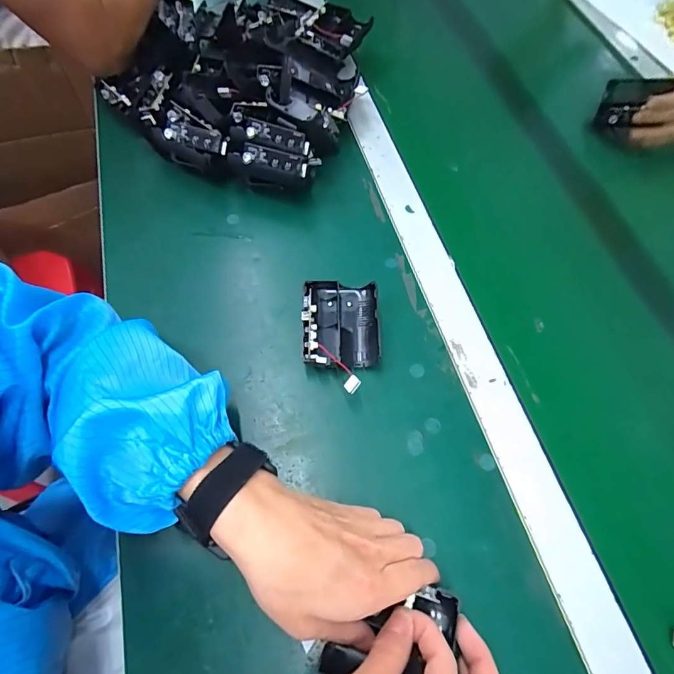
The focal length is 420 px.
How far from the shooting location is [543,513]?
12.87 inches

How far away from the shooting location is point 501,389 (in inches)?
14.74

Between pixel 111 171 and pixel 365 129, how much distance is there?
11.78 inches

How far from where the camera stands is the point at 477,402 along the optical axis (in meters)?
0.368

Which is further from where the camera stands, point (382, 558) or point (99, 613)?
point (99, 613)

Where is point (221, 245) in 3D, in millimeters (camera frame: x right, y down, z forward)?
(-120, -95, 441)

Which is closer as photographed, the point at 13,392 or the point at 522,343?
the point at 13,392

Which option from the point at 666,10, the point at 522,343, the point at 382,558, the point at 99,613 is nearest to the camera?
the point at 382,558

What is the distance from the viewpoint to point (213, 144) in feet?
1.412

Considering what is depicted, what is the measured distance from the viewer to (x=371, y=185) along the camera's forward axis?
472mm

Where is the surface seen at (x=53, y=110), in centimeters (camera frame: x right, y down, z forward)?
(-65.2, -52.0, 97.4)

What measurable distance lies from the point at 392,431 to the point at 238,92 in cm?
39.0

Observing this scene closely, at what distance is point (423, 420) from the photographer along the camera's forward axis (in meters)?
0.360

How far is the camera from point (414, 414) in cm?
36.3

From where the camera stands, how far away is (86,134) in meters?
1.024

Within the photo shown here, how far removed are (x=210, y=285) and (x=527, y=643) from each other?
0.391 metres

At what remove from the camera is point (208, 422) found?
266 mm

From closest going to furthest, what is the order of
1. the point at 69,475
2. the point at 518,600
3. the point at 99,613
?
the point at 69,475 < the point at 518,600 < the point at 99,613

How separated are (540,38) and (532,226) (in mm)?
631

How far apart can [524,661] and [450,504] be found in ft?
0.350

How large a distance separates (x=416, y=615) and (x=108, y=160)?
530 millimetres

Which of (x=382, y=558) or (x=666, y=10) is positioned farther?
(x=666, y=10)

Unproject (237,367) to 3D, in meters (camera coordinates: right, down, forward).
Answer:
(-0.088, 0.027, 0.373)
